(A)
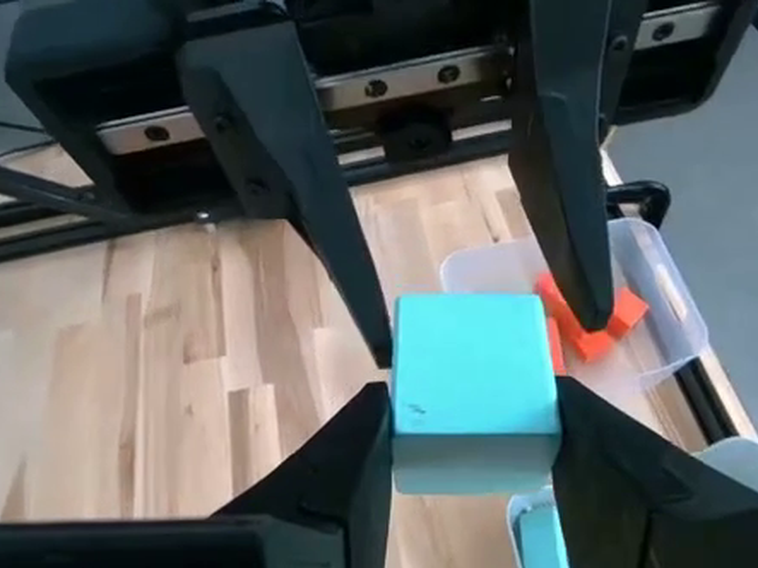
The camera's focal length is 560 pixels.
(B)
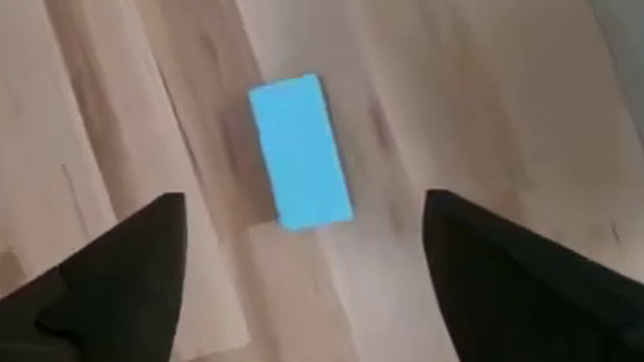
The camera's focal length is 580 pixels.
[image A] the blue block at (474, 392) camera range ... 100 millimeters
